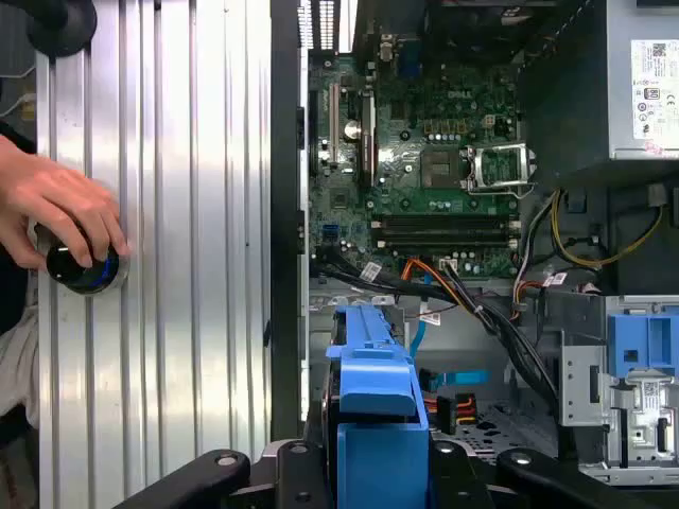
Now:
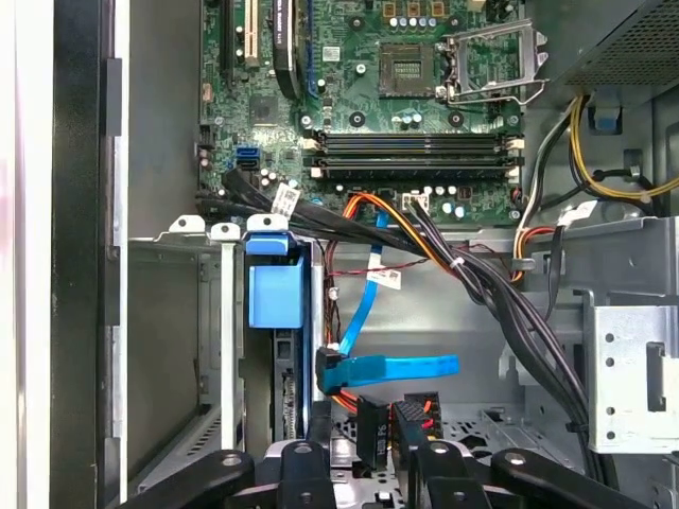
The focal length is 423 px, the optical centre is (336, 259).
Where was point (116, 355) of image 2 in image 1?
[302, 376]
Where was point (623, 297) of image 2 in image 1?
[580, 337]
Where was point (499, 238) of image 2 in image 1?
[502, 285]
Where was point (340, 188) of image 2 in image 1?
[395, 253]
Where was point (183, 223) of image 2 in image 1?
[333, 300]
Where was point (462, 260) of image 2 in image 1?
[481, 307]
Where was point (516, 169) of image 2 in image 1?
[514, 239]
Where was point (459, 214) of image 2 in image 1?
[476, 271]
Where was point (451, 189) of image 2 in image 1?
[471, 254]
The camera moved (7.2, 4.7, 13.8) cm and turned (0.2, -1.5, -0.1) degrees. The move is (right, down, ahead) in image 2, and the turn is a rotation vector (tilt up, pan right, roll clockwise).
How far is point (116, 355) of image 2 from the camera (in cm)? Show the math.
Same point in image 1: (302, 376)
Lens distortion: small
Corrected for the turn = (302, 376) rotated by (-0.2, 1.5, 0.1) degrees = (313, 377)
Disparity in x = 313 − 116 = 197 px
Pixels from centre = 313 − 336 = -23 px
Depth = (focal length × move right − pixels from centre × move ahead) ÷ disparity = (423 × 7.2 − (-23) × 13.8) ÷ 197 = (3045.6 − (-317.4)) ÷ 197 = 3363 ÷ 197 = 17.1 cm
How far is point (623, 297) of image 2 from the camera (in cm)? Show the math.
Same point in image 1: (580, 337)
Lens distortion: small
Corrected for the turn = (580, 337) rotated by (-0.2, 1.5, 0.1) degrees = (595, 340)
Disparity in y = 340 − 297 = 43 px
Pixels from centre = 340 − 259 = 81 px
Depth = (focal length × move down − pixels from centre × move ahead) ÷ disparity = (423 × 4.7 − 81 × 13.8) ÷ 43 = (1988.1 − 1117.8) ÷ 43 = 870.3 ÷ 43 = 20.2 cm
